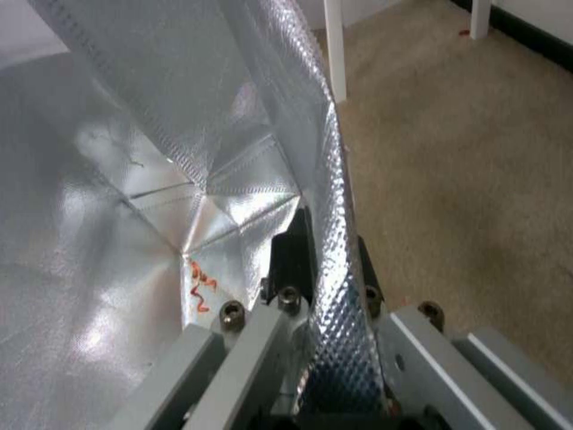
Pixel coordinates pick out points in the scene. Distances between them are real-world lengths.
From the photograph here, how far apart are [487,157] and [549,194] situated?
5.78 inches

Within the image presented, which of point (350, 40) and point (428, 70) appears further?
point (350, 40)

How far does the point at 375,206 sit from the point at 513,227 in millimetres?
299

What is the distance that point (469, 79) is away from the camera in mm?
922

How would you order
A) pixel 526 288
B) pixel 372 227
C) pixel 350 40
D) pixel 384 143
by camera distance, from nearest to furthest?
pixel 526 288, pixel 372 227, pixel 384 143, pixel 350 40

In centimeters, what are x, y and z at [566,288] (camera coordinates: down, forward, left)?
(9.7, 53.3, -52.2)

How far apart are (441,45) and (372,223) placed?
0.684 metres

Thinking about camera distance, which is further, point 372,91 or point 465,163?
point 372,91

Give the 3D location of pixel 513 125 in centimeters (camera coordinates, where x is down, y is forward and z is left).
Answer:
(-18.9, 77.3, -61.5)

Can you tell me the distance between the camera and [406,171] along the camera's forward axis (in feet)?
2.643

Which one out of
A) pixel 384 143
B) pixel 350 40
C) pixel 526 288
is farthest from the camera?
pixel 350 40

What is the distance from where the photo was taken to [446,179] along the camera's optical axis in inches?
29.40

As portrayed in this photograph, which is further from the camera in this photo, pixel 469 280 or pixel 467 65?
pixel 467 65

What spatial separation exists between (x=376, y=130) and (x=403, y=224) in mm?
316

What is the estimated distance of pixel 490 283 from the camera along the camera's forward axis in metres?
0.576

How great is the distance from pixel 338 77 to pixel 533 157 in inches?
23.21

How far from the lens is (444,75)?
0.969m

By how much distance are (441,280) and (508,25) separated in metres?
0.809

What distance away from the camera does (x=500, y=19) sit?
3.253 feet

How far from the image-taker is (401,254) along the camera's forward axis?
66.7cm

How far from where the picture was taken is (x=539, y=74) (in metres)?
0.837

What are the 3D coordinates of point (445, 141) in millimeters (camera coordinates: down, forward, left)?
(-165, 819, -455)

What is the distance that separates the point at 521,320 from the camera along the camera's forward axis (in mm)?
525
